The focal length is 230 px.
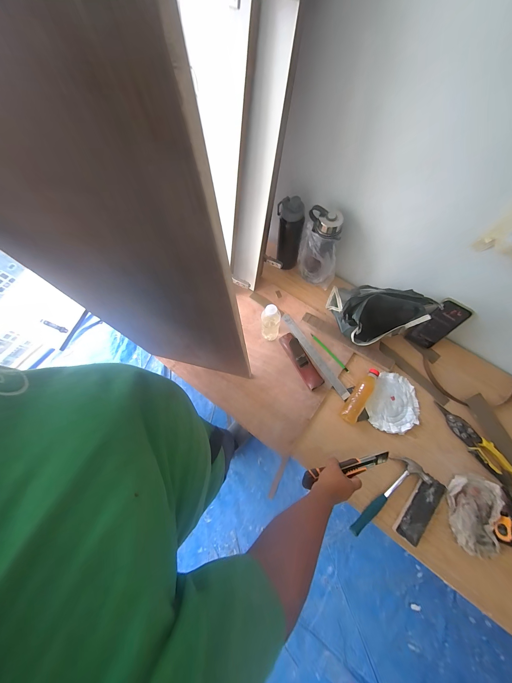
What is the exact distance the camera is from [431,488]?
624mm

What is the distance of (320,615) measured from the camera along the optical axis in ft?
3.260

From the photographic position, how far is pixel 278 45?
358 millimetres

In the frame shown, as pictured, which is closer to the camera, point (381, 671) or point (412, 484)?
point (412, 484)

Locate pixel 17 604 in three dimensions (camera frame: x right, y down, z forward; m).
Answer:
(-0.116, 0.129, 0.115)

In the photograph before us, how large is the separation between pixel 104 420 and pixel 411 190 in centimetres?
79.2

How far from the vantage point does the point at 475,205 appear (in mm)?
553

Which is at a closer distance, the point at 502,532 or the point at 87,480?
the point at 87,480

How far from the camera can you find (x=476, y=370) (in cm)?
72.8

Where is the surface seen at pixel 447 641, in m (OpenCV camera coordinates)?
(0.808, 1.264, 0.989)

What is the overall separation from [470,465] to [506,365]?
1.072 ft

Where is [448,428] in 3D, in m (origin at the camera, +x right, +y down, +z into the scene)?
(0.563, 0.254, 0.686)

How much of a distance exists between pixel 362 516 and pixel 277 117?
3.029 feet

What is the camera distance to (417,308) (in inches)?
23.56

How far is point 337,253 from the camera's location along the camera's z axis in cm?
76.1

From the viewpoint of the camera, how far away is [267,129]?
0.450m

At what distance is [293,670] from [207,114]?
75.03 inches

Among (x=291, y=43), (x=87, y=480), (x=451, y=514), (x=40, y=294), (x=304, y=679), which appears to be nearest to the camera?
(x=87, y=480)

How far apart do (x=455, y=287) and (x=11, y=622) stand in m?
0.931

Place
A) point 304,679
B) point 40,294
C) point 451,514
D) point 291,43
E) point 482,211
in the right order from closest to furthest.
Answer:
1. point 291,43
2. point 482,211
3. point 451,514
4. point 40,294
5. point 304,679

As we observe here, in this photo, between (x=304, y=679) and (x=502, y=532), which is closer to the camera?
(x=502, y=532)

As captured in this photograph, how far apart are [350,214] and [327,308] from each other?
28.4 cm

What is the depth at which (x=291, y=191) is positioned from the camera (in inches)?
26.08
